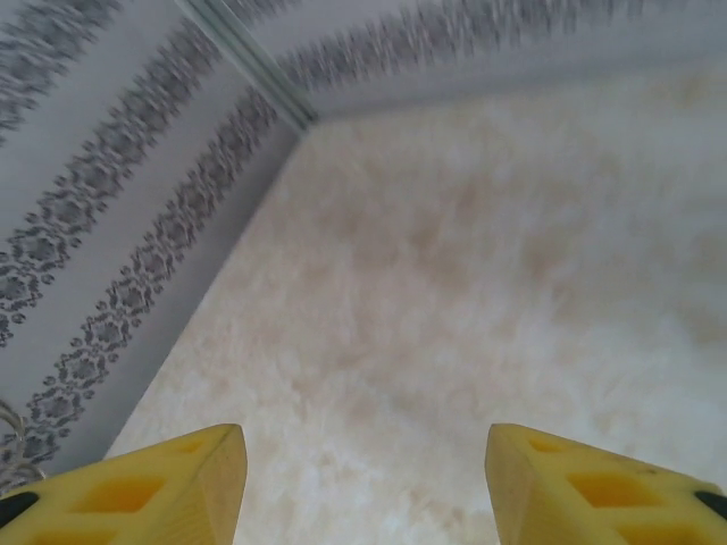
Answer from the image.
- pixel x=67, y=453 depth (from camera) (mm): 639
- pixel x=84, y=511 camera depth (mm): 64
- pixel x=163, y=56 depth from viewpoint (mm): 651
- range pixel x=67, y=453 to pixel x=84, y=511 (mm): 727
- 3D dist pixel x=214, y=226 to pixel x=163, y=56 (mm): 262
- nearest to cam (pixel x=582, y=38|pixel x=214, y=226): pixel x=582, y=38
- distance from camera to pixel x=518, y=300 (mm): 369
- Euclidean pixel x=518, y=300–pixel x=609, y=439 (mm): 125
